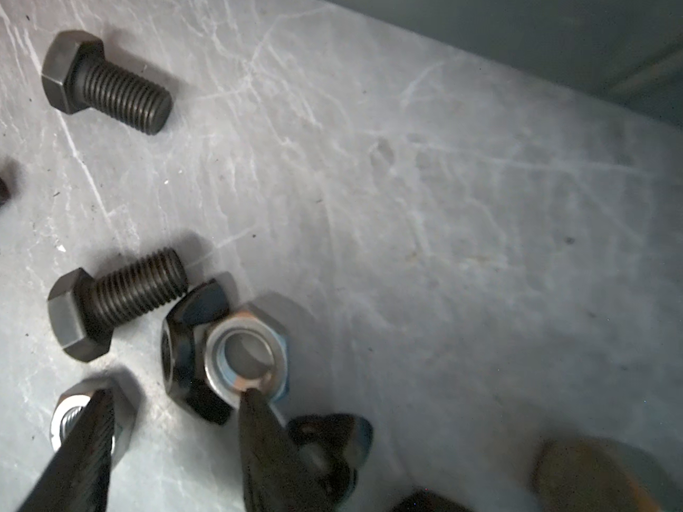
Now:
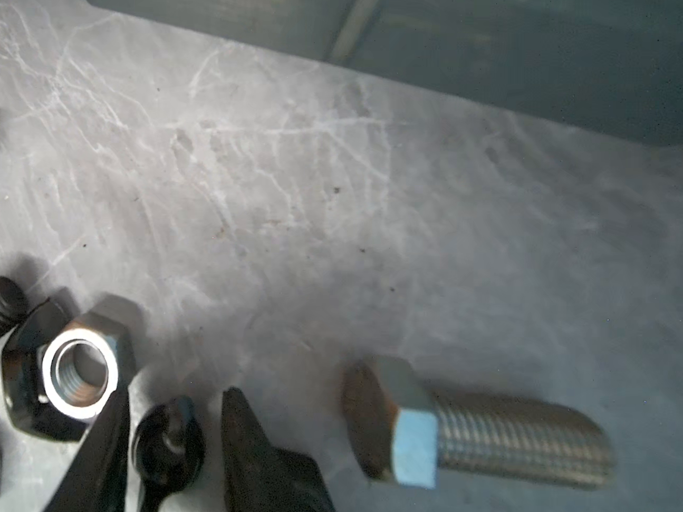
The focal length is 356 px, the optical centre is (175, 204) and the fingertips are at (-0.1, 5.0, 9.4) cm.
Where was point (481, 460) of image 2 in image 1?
out of view
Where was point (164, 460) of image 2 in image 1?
[311, 470]
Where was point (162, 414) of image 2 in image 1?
[316, 424]
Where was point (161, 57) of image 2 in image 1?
[373, 59]
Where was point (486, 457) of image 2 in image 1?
out of view
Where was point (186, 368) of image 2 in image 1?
[345, 386]
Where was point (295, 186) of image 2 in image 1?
[515, 225]
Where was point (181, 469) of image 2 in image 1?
[337, 484]
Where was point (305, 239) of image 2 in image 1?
[516, 285]
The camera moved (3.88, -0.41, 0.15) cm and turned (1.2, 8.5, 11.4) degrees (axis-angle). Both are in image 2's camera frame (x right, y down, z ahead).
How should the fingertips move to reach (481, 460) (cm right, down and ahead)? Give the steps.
Match in image 1: out of view, so can't triangulate
Depth ≈ 7.6 cm
Right of the camera ≈ 6.6 cm
Down from the camera ≈ 5.1 cm
Offset = (right, down, depth) - fingertips = (6.6, 5.1, 7.6) - (-0.1, 5.0, 9.4) = (6.7, 0.1, -1.8) cm
Between the fingers? no
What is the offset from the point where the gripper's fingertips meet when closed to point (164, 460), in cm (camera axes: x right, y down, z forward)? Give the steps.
Match in image 1: (311, 470)
Lens distortion: small
With the camera's turn undone = (311, 470) rotated by (-1.2, -8.5, -11.4) degrees = (303, 441)
Parallax in x = 303 - 164 = 139 px
Pixels from centre = 303 - 175 = 128 px
Depth = (focal length × move right - pixels from centre × move ahead) / parallax = (356 × 3.88 - 128 × 0.15) / 139 = (1381.28 - 19.2) / 139 = 1362.08 / 139 = 9.8 cm
Right of the camera ≈ -0.3 cm
Down from the camera ≈ 6.6 cm
Offset = (right, down, depth) - fingertips = (-0.3, 6.6, 9.8) - (-0.1, 5.0, 9.4) = (-0.2, 1.6, 0.4) cm
Between the fingers? maybe
